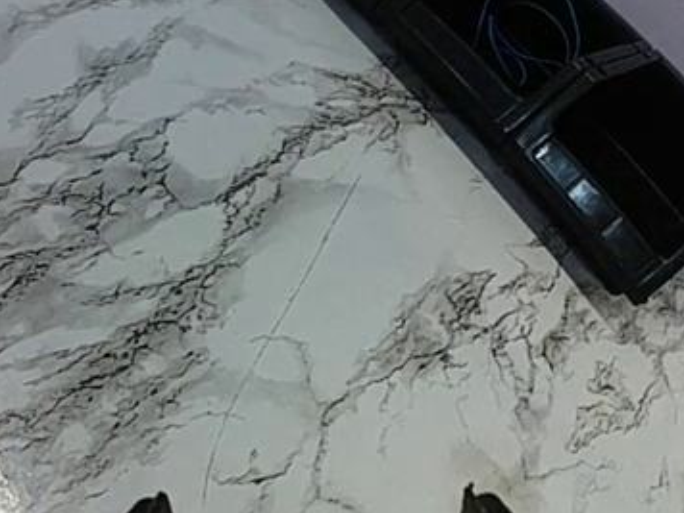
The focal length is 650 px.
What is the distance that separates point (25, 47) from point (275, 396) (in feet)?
0.696

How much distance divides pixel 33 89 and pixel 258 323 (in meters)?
0.155

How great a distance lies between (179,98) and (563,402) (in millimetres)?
246

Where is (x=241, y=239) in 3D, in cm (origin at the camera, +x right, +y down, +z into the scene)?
(-4.4, -0.7, 28.2)

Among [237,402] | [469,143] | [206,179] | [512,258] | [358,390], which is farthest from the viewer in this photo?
[469,143]

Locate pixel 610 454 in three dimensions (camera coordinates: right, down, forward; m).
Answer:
(0.135, 0.101, 0.300)

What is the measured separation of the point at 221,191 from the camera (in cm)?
29.3

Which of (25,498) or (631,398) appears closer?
(25,498)

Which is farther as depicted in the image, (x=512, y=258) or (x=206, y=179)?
(x=512, y=258)

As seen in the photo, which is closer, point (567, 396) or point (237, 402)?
point (237, 402)

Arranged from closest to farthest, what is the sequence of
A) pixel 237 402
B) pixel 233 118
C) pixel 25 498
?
pixel 25 498 < pixel 237 402 < pixel 233 118

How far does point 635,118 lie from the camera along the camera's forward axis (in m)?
0.456

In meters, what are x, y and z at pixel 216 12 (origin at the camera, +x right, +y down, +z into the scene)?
(-0.076, -0.146, 0.366)

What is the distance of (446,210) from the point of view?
35.0 cm

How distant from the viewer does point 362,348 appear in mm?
277

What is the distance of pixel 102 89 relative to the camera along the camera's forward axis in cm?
29.6

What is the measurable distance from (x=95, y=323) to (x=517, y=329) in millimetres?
203

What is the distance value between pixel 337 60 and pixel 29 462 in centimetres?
29.1

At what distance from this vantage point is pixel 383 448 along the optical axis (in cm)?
25.3

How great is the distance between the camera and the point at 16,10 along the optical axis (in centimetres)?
30.0

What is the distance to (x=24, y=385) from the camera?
0.206 meters

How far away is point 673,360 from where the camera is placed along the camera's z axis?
0.362 m

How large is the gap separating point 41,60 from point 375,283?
19.8cm
